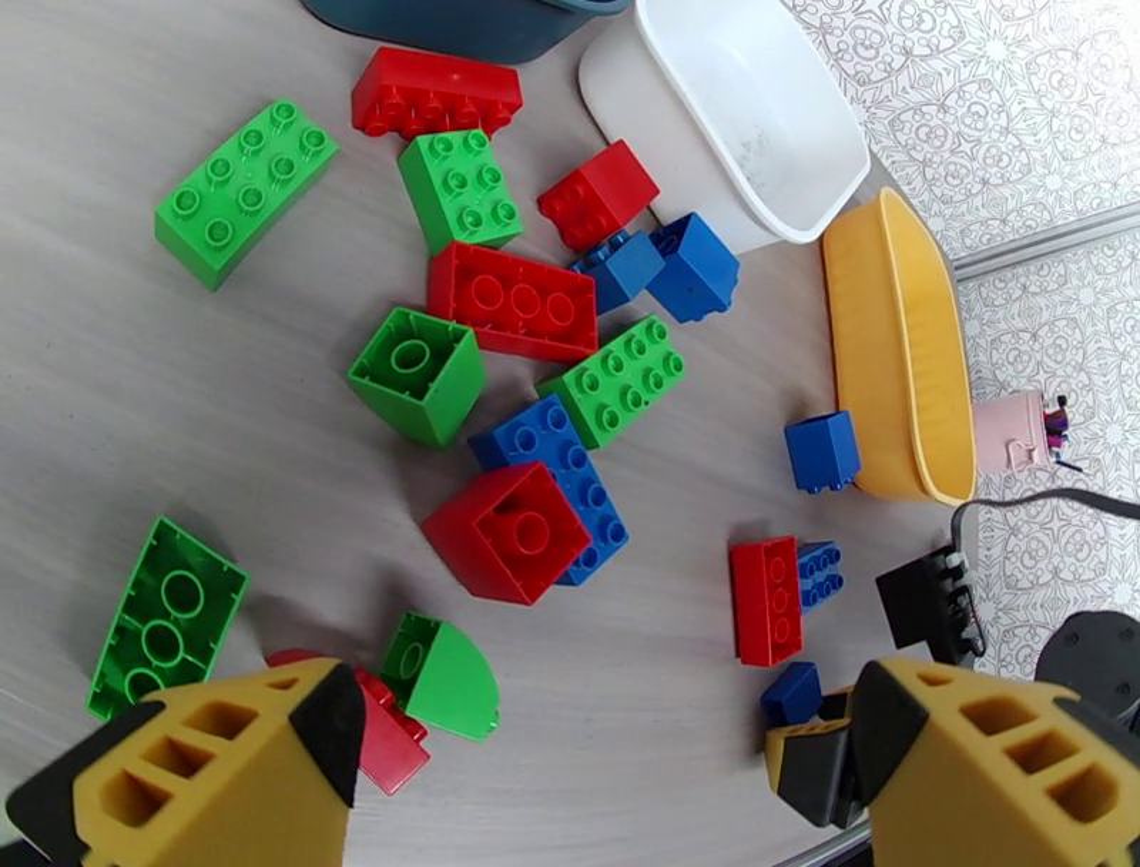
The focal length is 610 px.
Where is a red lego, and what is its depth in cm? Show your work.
Location: (527, 308)
Edges: (502, 351), (525, 258)
Size in the image = sqrt((525 - 502)^2 + (351 - 258)^2) = 96 px
Actual size: about 3.7 cm
Distance from the camera = focal length * actual size / size in the image = 610 * 3.7 / 96 = 23.5 cm
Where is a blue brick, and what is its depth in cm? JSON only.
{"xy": [694, 284], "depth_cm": 28.1}
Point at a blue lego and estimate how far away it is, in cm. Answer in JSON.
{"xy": [821, 444], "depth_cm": 33.7}
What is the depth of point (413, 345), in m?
0.190
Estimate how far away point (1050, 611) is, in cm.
57.1
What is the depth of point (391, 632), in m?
0.185
